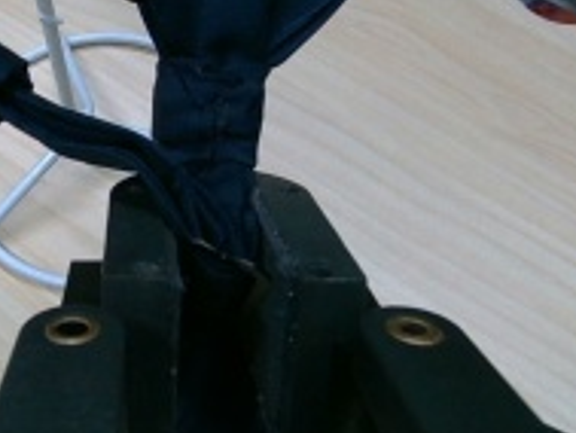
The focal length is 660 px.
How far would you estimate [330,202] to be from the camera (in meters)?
0.307

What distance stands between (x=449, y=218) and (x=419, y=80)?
74 mm

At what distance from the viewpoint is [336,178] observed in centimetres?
31.3

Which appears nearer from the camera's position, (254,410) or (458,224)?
(254,410)

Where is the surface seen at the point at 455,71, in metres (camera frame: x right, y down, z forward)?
(0.080, -0.072, 0.348)

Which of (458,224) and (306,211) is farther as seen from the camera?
(458,224)

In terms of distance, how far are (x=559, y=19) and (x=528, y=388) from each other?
0.201 m

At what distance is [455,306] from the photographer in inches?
11.62

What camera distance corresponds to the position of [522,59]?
356mm

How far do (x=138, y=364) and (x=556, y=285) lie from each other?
0.858 ft

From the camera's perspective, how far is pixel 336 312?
80 mm

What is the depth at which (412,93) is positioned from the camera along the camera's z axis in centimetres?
33.9

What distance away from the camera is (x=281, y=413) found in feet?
0.271

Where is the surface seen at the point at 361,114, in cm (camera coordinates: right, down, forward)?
(3.3, -4.9, 32.9)

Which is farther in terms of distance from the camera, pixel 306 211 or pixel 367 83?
pixel 367 83

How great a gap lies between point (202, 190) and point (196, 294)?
0.015 meters

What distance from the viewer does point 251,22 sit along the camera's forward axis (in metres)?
0.088

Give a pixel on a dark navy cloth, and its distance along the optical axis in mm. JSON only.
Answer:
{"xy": [217, 19], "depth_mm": 87}
